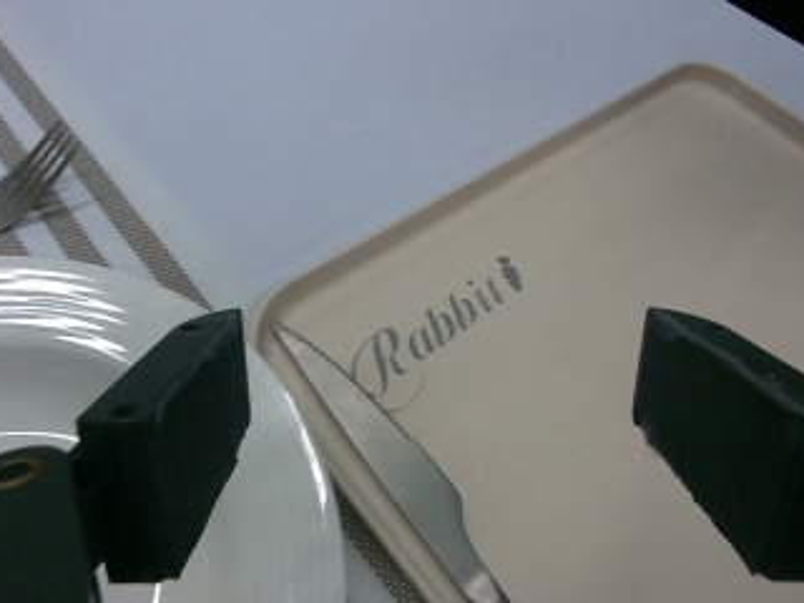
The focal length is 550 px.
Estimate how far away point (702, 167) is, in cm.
32.9
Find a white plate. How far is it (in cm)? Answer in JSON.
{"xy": [6, 337], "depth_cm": 17.7}
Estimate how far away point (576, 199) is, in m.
0.293
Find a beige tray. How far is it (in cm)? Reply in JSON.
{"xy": [689, 207], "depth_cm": 30.6}
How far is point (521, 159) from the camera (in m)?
0.291
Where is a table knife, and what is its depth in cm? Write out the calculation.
Location: (423, 493)
Edges: (374, 474), (417, 443)
Span in pixels = √((417 − 374)² + (474 − 443)²) = 53 px
Real span ≈ 1.9 cm
Distance from the camera = focal length × real span ÷ span in pixels = 550 × 1.9 ÷ 53 = 19.7 cm
